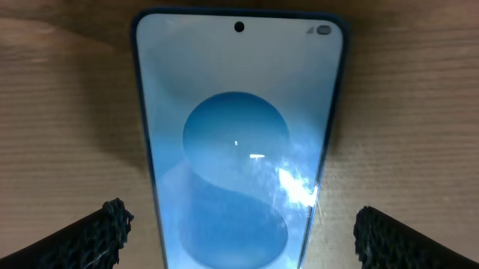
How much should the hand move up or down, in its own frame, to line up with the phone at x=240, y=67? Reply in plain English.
In the end effector's frame, the vertical correction needed to align with the phone at x=240, y=67 is 2.2 inches up.

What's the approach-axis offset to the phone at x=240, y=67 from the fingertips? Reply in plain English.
Along the tool axis, the phone at x=240, y=67 sits beyond the tool tip by 0.8 inches.

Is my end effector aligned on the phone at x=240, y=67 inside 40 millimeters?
nope

